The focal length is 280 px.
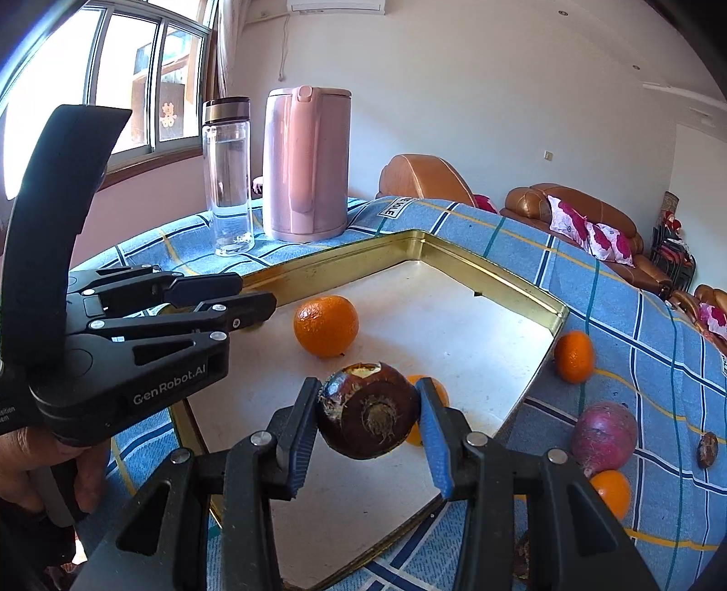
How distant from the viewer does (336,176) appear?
1.235 ft

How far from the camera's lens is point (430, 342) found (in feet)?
0.727

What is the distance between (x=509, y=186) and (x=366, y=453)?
2.835m

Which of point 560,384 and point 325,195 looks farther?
point 325,195

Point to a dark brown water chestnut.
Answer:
(368, 412)

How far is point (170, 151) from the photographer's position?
1.285m

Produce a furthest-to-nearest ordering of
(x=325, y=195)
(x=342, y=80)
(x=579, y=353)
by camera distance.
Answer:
(x=342, y=80) → (x=325, y=195) → (x=579, y=353)

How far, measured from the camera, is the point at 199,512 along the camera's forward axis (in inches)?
1.91

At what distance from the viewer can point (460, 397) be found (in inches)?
6.94

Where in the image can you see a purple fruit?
(602, 437)

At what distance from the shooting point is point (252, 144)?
2.096 metres

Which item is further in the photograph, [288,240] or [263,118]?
[263,118]

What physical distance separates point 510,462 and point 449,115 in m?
2.615

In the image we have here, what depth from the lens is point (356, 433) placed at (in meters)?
0.094

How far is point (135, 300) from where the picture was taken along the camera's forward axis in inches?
4.85

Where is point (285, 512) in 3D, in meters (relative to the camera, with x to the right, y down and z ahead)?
(-0.040, 0.108, 0.105)

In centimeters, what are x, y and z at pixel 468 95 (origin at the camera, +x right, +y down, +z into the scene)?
(89.9, -177.4, 186.2)

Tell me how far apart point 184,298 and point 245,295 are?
0.137 feet

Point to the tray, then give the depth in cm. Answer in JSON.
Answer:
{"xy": [500, 277], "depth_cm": 25.8}

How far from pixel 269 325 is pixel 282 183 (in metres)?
0.224
